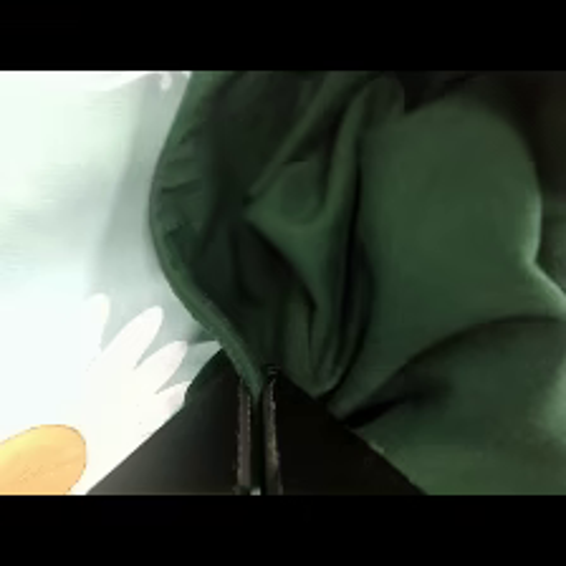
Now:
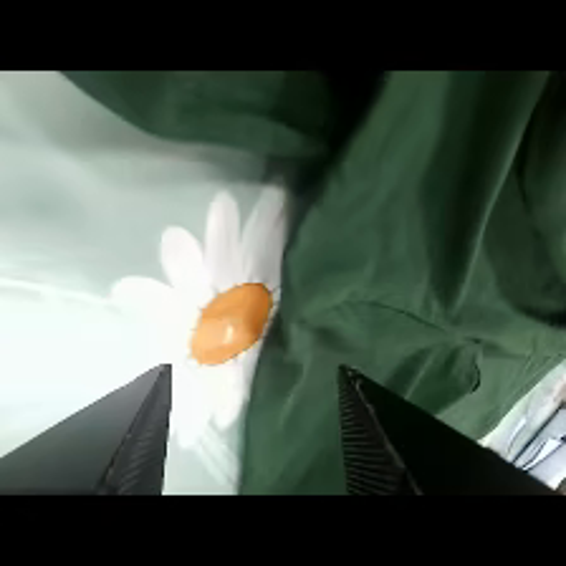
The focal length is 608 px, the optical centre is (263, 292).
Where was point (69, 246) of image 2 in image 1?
out of view
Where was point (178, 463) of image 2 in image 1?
out of view
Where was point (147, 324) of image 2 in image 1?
out of view
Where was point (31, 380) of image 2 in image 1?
out of view
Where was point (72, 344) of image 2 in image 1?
out of view
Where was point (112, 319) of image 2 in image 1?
out of view
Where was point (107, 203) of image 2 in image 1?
out of view
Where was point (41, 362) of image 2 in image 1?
out of view
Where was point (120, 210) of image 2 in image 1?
out of view
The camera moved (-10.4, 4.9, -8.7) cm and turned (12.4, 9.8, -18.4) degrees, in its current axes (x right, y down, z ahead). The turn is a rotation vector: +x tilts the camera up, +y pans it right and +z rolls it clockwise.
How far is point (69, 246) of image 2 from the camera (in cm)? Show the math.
Same point in image 1: out of view, so can't triangulate
Depth ≈ 17.1 cm
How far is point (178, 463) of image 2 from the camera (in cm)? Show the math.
Same point in image 1: out of view, so can't triangulate
Depth ≈ 26.5 cm
